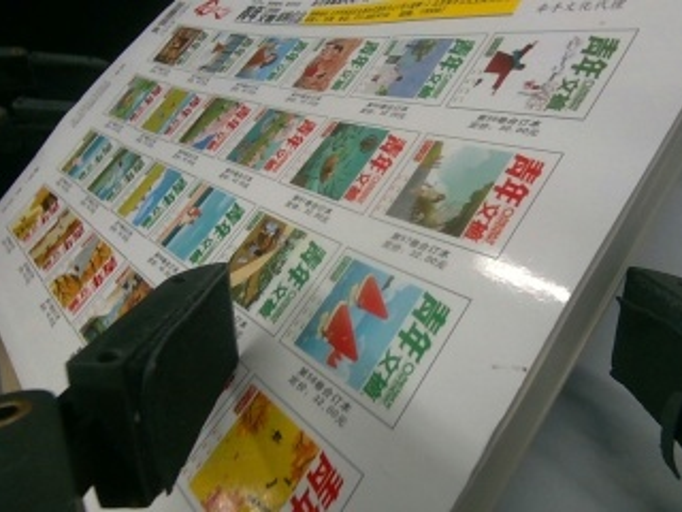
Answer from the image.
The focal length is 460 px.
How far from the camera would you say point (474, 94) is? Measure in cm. 11.9 cm
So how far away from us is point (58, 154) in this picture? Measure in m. 0.240 m
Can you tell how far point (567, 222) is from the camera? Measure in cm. 8.9 cm
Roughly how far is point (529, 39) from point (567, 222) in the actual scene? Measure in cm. 5.7 cm
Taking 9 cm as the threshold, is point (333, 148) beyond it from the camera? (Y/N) Y
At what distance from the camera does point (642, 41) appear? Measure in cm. 9.8 cm
